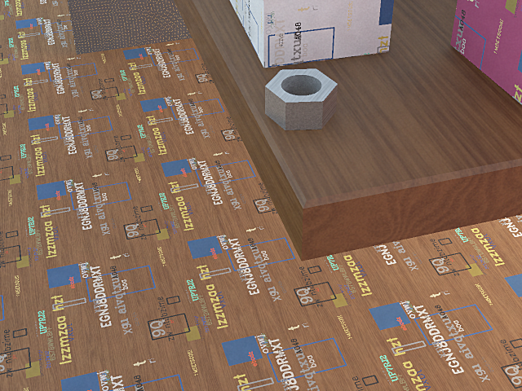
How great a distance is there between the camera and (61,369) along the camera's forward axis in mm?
1380

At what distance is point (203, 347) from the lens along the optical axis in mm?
1416

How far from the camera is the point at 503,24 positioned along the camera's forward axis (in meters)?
0.336

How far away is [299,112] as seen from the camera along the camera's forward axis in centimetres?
31.9

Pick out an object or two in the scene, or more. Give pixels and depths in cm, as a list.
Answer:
- nut (298, 107): 31.7 cm

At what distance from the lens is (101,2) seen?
2.181 m

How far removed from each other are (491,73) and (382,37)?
2.05 inches

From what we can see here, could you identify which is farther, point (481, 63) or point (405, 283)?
point (405, 283)

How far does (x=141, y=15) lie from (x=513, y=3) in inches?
78.98

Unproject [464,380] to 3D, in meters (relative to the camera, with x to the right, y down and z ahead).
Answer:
(0.345, 0.314, 1.355)

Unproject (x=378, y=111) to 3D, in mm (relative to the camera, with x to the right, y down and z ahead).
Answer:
(49, -35, 335)

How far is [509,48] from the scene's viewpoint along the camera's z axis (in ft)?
1.102

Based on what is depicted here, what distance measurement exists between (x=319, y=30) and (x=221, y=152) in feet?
5.001

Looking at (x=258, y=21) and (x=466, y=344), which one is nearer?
(x=258, y=21)

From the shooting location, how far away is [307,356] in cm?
139.8

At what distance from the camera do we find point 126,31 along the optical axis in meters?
2.252

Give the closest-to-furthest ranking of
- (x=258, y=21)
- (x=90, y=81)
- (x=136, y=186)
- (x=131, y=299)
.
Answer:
(x=258, y=21) < (x=131, y=299) < (x=136, y=186) < (x=90, y=81)
